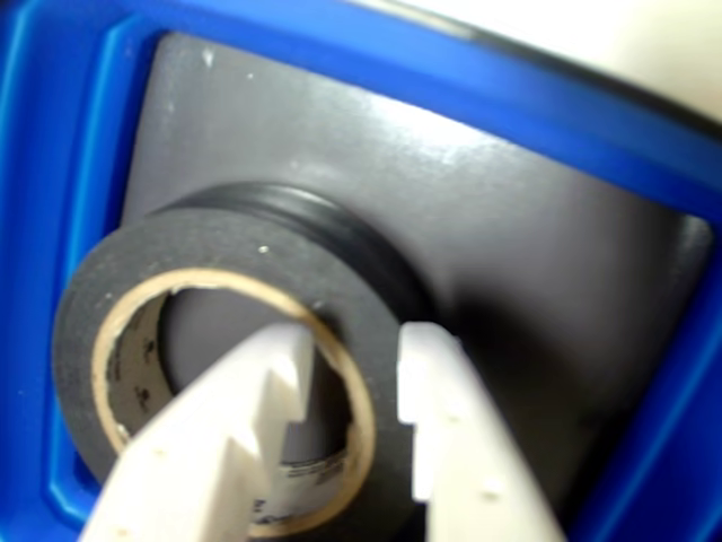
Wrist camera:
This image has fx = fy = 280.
The estimated depth of the point at (415, 182) from the camera is 12.2 centimetres.
Measured point to point, the point at (308, 132) and the point at (415, 182) are 5.2 centimetres apart.
From the point at (676, 220) to the point at (605, 226) it is 2.7 centimetres.
The real-world distance between the point at (562, 233) and the point at (452, 224) is approximately 4.6 centimetres.
Along the camera's viewing axis, the point at (676, 220) is 11.2 centimetres out.
Relative to the camera, the point at (308, 132) sits at a depth of 12.3 centimetres.
